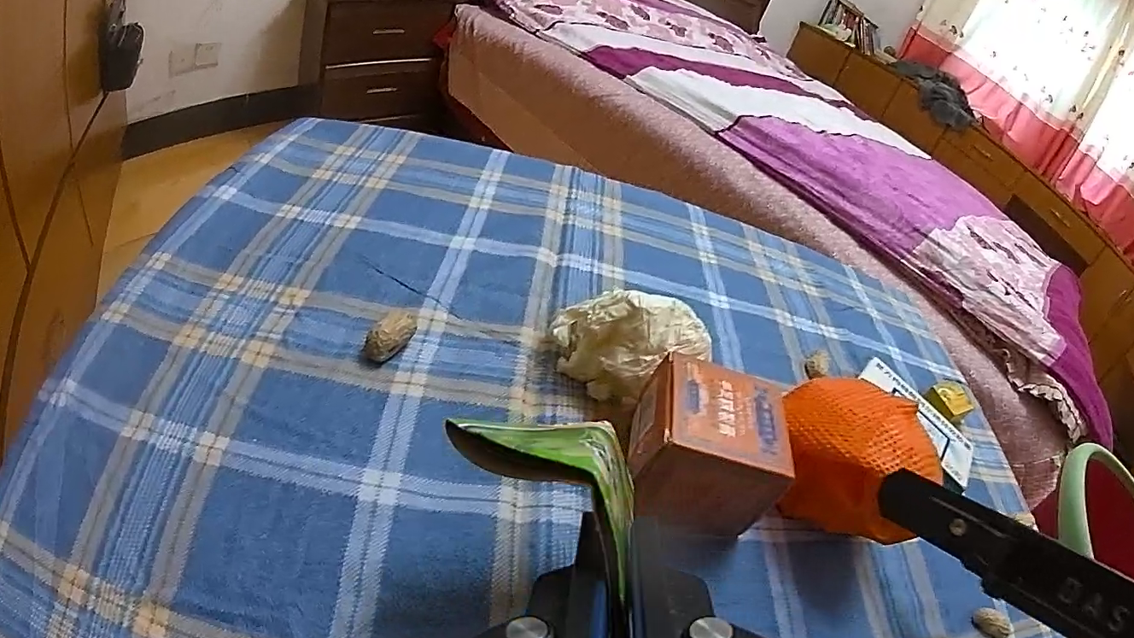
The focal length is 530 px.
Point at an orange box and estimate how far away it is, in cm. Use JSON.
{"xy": [710, 459], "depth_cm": 16.4}
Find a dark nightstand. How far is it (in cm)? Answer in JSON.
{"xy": [368, 55], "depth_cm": 114.3}
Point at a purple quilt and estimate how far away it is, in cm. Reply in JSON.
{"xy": [867, 178], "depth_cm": 82.1}
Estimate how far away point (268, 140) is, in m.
0.268
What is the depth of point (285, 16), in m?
1.061
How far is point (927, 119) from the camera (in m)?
2.372
